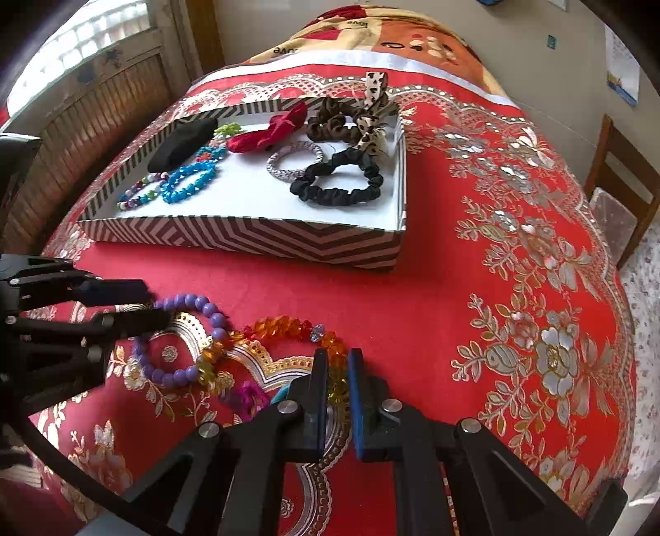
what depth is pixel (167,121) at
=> 36.3 centimetres.
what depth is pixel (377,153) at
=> 20.8 centimetres.
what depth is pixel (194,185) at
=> 20.6 centimetres.
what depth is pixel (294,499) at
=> 9.4 centimetres.
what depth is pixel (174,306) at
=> 14.6 centimetres.
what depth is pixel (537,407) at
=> 10.5 centimetres.
